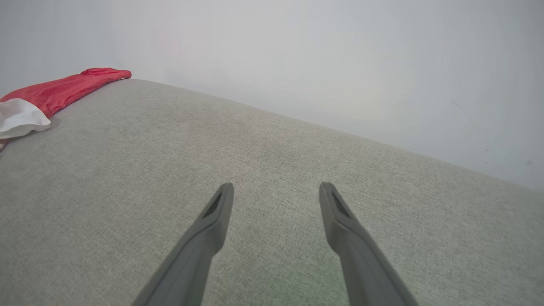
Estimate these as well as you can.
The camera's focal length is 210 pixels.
Q: How far is the spot at pixel <364, 203> from me, looking through this camera? Answer in cm. Number only.
A: 21.3
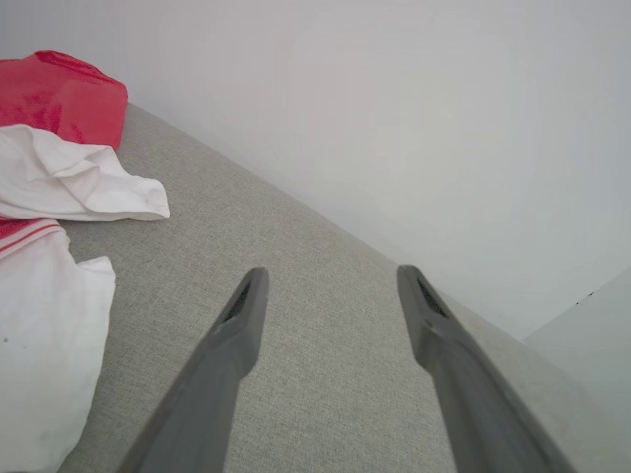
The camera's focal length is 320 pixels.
Q: How far is the spot at pixel <384, 312> from me, looking through this camera? Answer in cm. Number only.
A: 35.1
